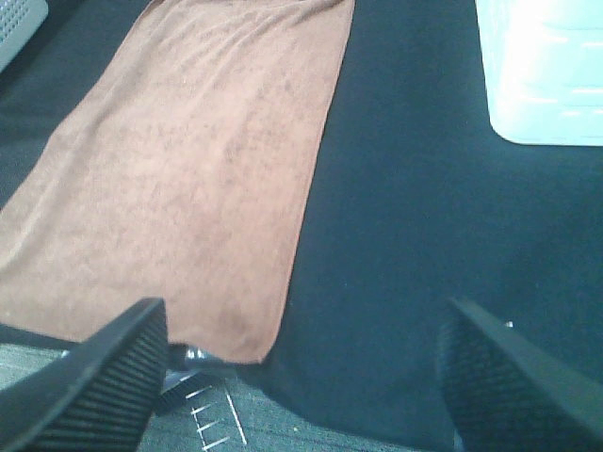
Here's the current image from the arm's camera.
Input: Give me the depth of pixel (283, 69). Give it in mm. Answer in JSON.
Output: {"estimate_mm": 580}
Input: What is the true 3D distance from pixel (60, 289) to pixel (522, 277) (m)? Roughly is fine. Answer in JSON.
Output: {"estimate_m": 0.41}
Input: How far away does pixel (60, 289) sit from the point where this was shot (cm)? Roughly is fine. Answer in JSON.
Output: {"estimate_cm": 44}
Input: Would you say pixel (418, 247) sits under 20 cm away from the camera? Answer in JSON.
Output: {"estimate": false}
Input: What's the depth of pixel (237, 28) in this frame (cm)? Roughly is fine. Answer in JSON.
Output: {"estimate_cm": 64}
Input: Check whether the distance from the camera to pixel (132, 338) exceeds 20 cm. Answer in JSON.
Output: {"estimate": false}
